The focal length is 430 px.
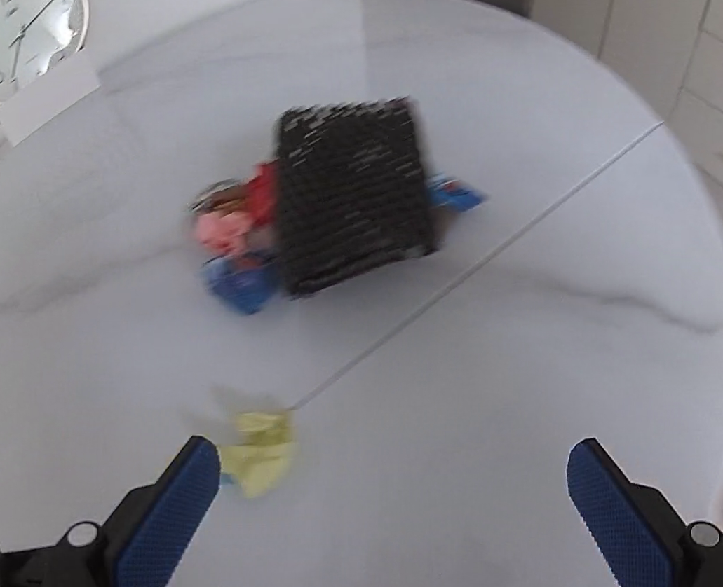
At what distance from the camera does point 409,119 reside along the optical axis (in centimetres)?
26.4

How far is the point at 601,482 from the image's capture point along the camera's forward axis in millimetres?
83

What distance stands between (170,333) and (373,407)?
0.494ft

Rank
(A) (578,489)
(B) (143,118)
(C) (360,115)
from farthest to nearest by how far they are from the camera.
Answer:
1. (B) (143,118)
2. (C) (360,115)
3. (A) (578,489)

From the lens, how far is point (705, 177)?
1400mm

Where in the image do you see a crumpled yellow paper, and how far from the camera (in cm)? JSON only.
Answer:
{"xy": [261, 451], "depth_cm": 20.7}

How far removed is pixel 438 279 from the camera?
0.28m

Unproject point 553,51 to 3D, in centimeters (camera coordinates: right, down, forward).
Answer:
(26.1, -35.0, 49.8)

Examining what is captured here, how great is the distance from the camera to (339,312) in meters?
0.28

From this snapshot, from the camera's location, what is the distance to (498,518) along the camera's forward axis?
194mm

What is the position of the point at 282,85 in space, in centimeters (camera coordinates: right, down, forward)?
(-9.6, -24.9, 46.7)

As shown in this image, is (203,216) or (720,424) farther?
(203,216)

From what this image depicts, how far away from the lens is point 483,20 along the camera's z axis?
57.0cm

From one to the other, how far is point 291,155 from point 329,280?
0.09 meters

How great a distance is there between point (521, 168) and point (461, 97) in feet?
0.43

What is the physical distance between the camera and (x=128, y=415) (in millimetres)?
247

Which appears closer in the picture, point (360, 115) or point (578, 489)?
point (578, 489)

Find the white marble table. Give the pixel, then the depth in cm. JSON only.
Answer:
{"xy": [471, 363], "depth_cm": 24.7}

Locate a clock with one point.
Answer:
(24,34)

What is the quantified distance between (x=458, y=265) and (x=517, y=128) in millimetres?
190
